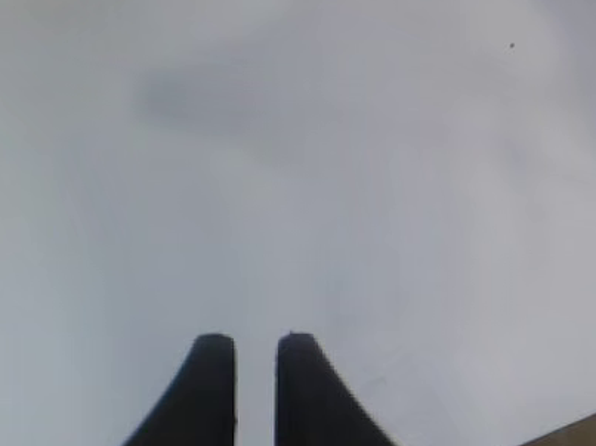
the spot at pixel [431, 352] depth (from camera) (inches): 13.7
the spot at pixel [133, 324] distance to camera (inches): 12.1
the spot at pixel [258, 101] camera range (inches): 13.0
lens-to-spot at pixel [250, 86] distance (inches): 13.0
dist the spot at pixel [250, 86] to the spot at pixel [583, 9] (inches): 7.2
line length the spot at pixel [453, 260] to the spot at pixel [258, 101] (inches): 4.7
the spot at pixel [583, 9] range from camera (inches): 15.2
